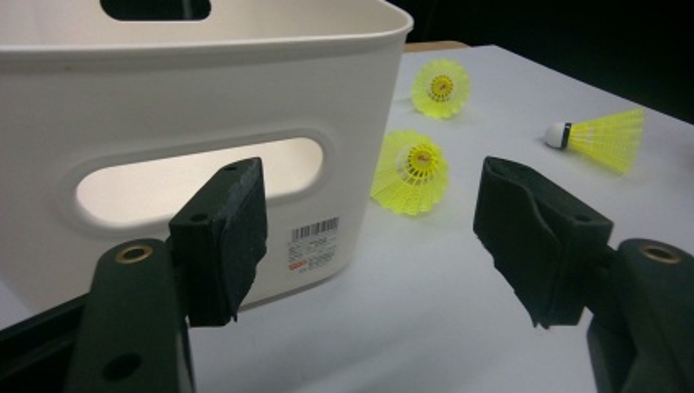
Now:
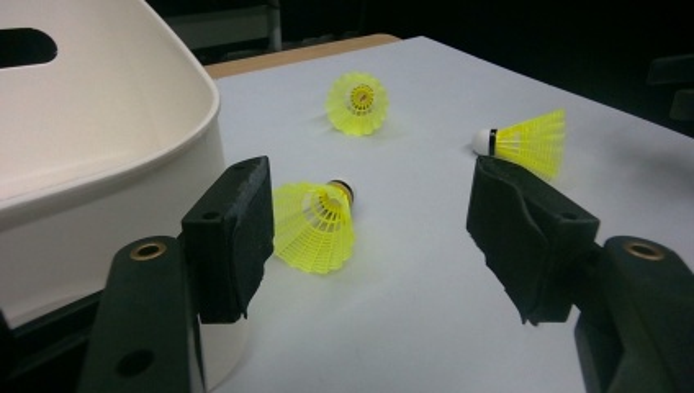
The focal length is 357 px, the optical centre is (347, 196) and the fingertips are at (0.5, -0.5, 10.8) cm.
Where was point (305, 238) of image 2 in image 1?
[395, 187]
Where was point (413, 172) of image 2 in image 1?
[488, 153]
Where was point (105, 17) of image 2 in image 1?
out of view
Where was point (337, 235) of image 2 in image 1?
[424, 188]
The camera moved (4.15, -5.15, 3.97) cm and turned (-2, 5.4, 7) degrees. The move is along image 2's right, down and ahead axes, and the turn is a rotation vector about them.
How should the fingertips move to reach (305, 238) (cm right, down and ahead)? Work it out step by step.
Same point in image 1: (395, 187)
Lens distortion: small
With the camera's turn undone = (395, 187) rotated by (2, -5.4, -7) degrees = (359, 171)
Disparity in y = 171 − 238 = -67 px
Pixels from centre = 171 − 196 = -25 px
Depth = (focal length × move down − pixels from centre × move ahead) / disparity = (357 × (-5.15) − (-25) × 3.97) / (-67) = (-1838.55 − (-99.25)) / (-67) = -1739.3 / (-67) = 26.0 cm
Right of the camera = (x − centre x) × depth / focal length = (305 − 347) × 26.0 / 357 = -3.1 cm
Down from the camera = (y − centre y) × depth / focal length = (238 − 196) × 26.0 / 357 = 3.1 cm
Offset = (right, down, depth) − fingertips = (-3.1, 3.1, 26.0) − (0.5, -0.5, 10.8) = (-3.6, 3.6, 15.2) cm
Between the fingers? no
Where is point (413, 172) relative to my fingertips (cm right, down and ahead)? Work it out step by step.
Same point in image 1: (488, 153)
Lens distortion: small
With the camera's turn undone = (488, 153) rotated by (2, -5.4, -7) degrees = (444, 127)
Disparity in y = 127 − 172 = -45 px
Pixels from centre = 127 − 196 = -69 px
Depth = (focal length × move down − pixels from centre × move ahead) / disparity = (357 × (-5.15) − (-69) × 3.97) / (-45) = (-1838.55 − (-273.93)) / (-45) = -1564.62 / (-45) = 34.8 cm
Right of the camera = (x − centre x) × depth / focal length = (413 − 347) × 34.8 / 357 = 6.4 cm
Down from the camera = (y − centre y) × depth / focal length = (172 − 196) × 34.8 / 357 = -2.3 cm
Offset = (right, down, depth) − fingertips = (6.4, -2.3, 34.8) − (0.5, -0.5, 10.8) = (5.9, -1.8, 24.0) cm
Between the fingers? no
